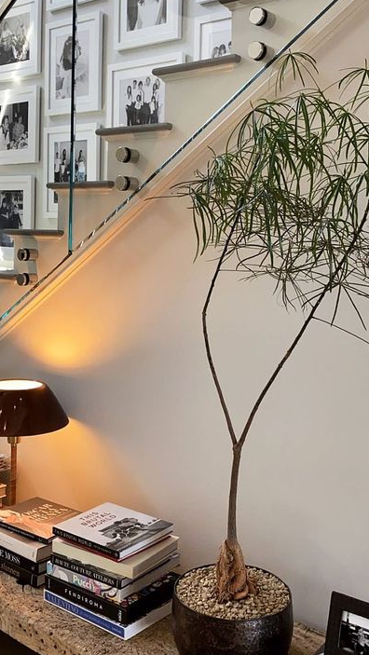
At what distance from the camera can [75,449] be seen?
2609 mm

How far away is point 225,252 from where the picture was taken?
1631 millimetres

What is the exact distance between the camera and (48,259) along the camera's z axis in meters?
2.41

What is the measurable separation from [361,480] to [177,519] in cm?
65

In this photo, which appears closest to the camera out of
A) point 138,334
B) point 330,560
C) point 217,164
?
point 217,164

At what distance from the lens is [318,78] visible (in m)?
1.92

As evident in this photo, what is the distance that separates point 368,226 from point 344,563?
2.92ft

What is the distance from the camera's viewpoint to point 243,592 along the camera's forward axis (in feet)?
5.79

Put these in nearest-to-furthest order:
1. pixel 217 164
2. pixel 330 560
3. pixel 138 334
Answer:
1. pixel 217 164
2. pixel 330 560
3. pixel 138 334

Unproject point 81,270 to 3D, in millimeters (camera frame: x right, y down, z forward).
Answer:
(-353, -195, 2499)

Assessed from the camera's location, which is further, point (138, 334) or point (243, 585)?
point (138, 334)

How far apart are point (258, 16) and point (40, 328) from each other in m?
1.36

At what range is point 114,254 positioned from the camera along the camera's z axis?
94.6 inches

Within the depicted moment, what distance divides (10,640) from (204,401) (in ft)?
3.15

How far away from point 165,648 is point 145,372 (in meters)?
0.83

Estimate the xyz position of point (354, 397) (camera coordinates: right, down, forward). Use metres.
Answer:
(0.45, 0.18, 1.94)

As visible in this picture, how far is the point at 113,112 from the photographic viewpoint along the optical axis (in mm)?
2170

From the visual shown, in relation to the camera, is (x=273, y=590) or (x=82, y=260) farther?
(x=82, y=260)

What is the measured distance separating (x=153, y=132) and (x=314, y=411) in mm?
901

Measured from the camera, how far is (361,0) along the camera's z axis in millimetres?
1809

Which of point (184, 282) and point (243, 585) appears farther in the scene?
point (184, 282)

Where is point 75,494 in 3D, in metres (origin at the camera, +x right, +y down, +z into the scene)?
(-0.39, 0.59, 2.63)

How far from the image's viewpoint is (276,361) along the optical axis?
2.07 m
